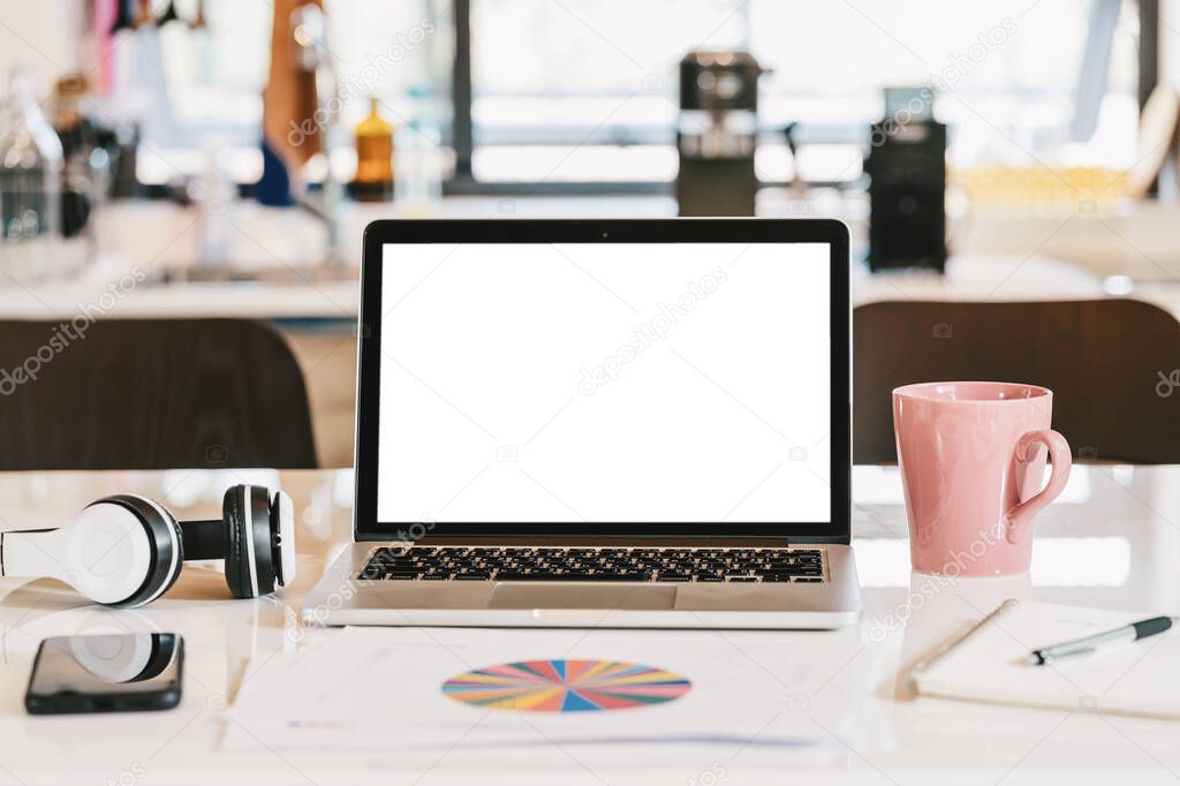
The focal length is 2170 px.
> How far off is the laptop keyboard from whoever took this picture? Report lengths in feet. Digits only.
4.3
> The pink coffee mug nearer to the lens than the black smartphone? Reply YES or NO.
NO
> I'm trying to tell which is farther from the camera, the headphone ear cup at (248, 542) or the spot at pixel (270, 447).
spot at pixel (270, 447)
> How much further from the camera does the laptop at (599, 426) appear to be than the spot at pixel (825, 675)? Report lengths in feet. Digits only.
0.8
